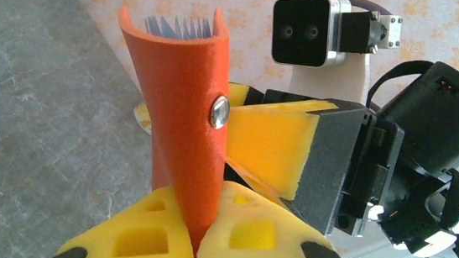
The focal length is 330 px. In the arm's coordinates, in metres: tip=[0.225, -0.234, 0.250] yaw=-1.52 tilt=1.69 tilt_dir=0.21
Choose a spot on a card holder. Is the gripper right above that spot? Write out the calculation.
Card holder: at (185, 108)
Going straight down, the gripper lands: below the picture
Error right in the picture ~ -0.031 m
Error up in the picture ~ -0.025 m (measured in the arm's xy plane; from this camera angle, the point appears above the landing spot)
Picture right, in the arm's axes = (cos(yaw), sin(yaw)) = (cos(-1.52), sin(-1.52)) = (0.051, -0.999)
Picture up, in the arm's axes = (-sin(yaw), cos(yaw)) = (0.999, 0.051)
Move = error right * picture right + error up * picture up = -0.031 * (0.051, -0.999) + (-0.025) * (0.999, 0.051) = (-0.027, 0.030) m
Goal = tip + move = (0.225, -0.234) + (-0.027, 0.030) = (0.198, -0.204) m
Distance to move = sqrt((-0.027)**2 + 0.030**2) = 0.040 m
Lined up (within 0.02 m)? 0.040 >= 0.02, so no
